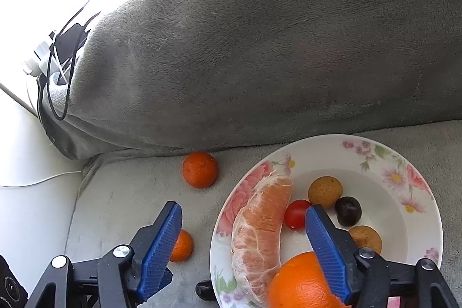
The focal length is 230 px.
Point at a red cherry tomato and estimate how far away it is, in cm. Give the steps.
Location: (294, 216)
Edges: (291, 229), (301, 199)
Apparent size = sqrt((301 - 291)**2 + (229 - 199)**2) = 32 px
Real size ~ 2.4 cm
Distance from the camera = focal length * real size / apparent size = 230 * 2.4 / 32 = 17.2 cm
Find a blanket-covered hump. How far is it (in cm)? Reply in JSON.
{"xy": [284, 27], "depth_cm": 12.0}
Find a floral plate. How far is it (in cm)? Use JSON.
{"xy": [395, 197], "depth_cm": 13.6}
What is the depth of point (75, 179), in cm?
43.1
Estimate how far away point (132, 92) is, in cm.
17.7
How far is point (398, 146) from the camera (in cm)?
17.0
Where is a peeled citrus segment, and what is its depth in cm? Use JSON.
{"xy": [257, 222], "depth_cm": 16.3}
